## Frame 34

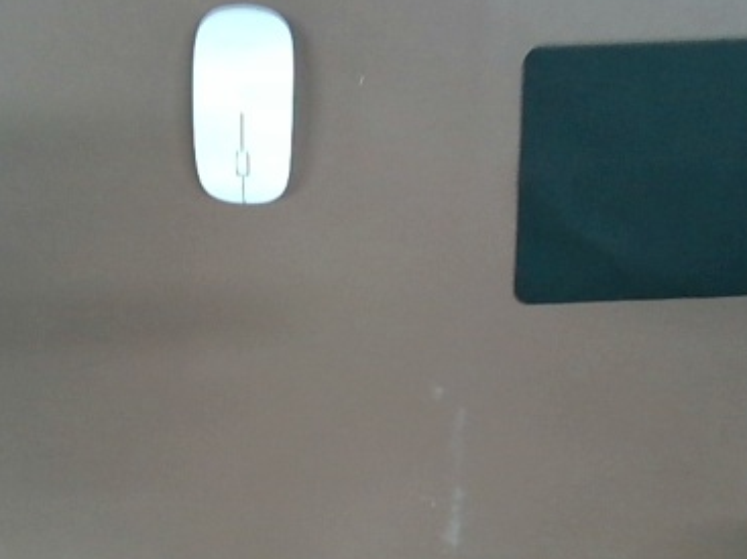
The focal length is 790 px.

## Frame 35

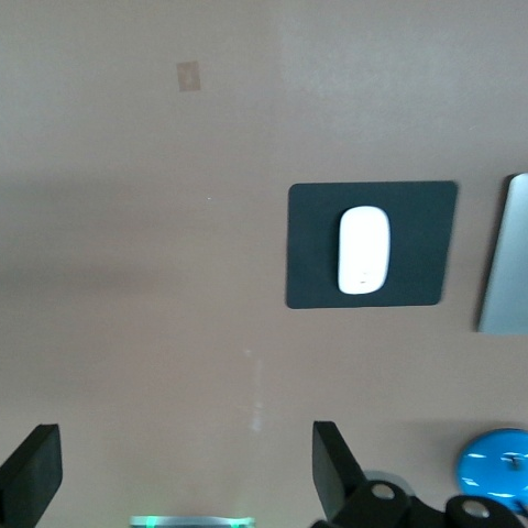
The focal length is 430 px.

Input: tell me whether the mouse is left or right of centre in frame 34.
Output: left
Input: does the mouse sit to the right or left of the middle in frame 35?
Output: right
